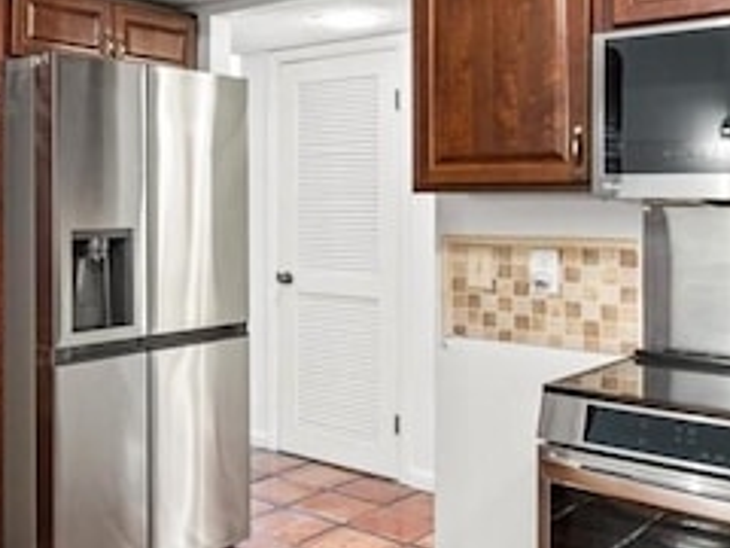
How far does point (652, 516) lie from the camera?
7.37ft

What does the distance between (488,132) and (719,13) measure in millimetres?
636

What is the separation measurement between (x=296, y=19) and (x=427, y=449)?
2117mm

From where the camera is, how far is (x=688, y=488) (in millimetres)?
2198

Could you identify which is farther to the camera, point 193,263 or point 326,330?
point 326,330

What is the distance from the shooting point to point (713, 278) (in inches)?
110

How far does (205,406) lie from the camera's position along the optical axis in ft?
11.6

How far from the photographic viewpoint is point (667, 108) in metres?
2.44

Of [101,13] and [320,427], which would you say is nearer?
[101,13]

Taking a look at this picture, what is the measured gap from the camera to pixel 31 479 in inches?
120

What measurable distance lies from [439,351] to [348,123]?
1.92 metres

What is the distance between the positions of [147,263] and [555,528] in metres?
1.62

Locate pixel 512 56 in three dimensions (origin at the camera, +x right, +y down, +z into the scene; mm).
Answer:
(387, -605, 2717)

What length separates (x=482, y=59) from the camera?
2.77m

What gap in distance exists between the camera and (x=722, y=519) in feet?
7.09

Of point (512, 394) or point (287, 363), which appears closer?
point (512, 394)

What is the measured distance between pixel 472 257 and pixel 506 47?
74 cm

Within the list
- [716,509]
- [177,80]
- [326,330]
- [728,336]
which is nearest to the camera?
[716,509]

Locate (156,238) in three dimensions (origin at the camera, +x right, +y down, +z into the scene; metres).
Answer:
(-0.75, -0.13, 3.30)

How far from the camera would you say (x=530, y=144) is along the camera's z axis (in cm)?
270

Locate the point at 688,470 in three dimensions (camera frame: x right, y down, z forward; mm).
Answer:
(658, 408, 2203)

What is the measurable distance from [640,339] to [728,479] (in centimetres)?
77

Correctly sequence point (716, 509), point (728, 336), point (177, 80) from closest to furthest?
point (716, 509), point (728, 336), point (177, 80)
